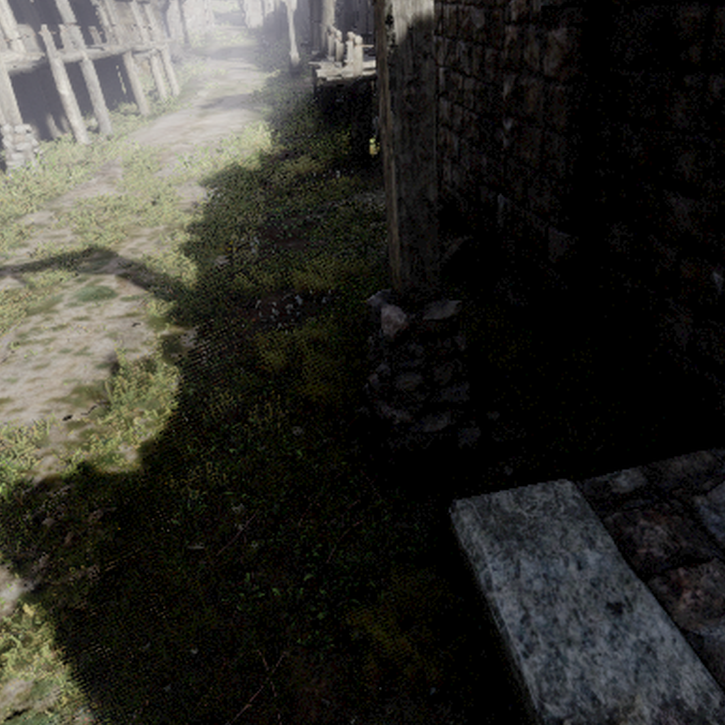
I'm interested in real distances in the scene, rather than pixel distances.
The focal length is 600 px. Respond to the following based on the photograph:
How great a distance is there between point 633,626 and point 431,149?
274cm

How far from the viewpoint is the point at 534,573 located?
3.01 meters

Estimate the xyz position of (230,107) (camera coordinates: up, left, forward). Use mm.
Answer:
(10127, 5250, 22738)

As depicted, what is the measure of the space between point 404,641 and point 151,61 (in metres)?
30.4

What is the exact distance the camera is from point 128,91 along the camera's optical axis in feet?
99.3

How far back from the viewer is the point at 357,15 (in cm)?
2331

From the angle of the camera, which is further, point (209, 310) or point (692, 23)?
point (209, 310)

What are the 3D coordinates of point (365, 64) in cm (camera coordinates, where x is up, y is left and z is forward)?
(720, -6, 1370)

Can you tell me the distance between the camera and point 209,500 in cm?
449

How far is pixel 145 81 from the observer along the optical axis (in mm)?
34308

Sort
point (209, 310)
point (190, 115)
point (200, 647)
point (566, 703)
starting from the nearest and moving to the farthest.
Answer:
point (566, 703), point (200, 647), point (209, 310), point (190, 115)

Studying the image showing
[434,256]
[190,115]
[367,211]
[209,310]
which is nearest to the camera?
[434,256]

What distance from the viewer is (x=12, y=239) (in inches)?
369

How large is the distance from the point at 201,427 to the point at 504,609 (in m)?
3.22

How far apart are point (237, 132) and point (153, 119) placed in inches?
263

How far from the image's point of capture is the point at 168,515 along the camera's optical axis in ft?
14.6

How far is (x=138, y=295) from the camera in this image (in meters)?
7.28

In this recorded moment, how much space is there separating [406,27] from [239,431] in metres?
3.37

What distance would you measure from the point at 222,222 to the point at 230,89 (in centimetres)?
2366

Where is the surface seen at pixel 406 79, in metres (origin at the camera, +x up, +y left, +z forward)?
(1.69, -0.26, 3.41)

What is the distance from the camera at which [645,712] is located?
2462 mm

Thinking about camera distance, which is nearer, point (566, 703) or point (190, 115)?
point (566, 703)

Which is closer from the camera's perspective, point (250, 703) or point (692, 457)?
point (250, 703)
